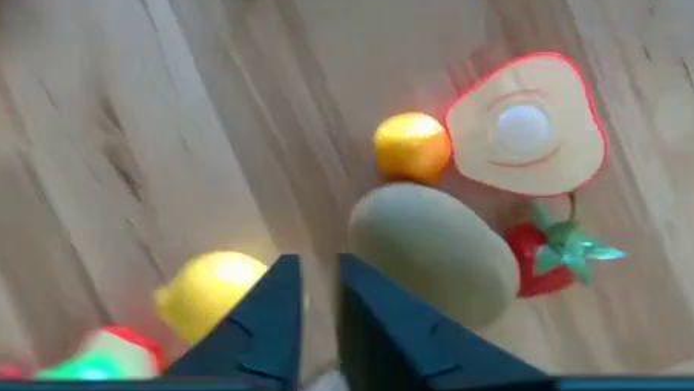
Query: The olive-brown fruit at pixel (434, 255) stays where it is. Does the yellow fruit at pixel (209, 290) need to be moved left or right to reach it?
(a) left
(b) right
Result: (b) right
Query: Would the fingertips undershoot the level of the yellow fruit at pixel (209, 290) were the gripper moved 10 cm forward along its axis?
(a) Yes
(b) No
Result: (b) No
